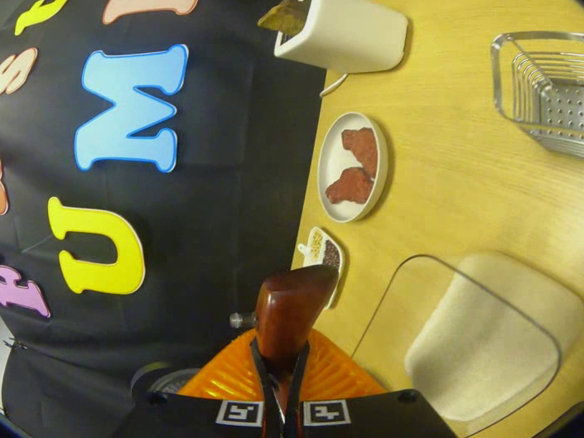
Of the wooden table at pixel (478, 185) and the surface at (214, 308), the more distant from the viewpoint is the surface at (214, 308).
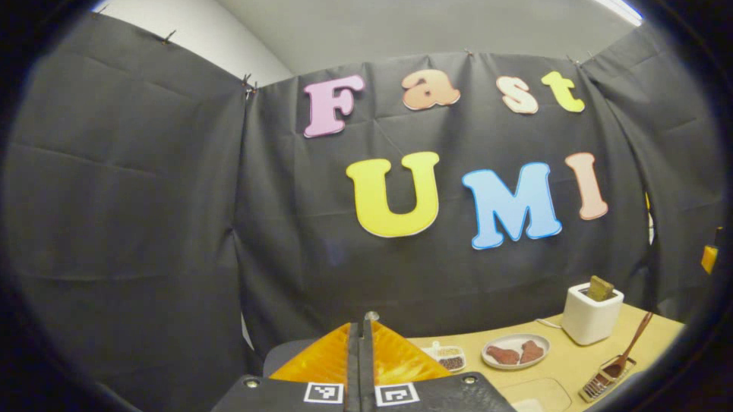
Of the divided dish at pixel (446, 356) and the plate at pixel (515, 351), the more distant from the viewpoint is the divided dish.
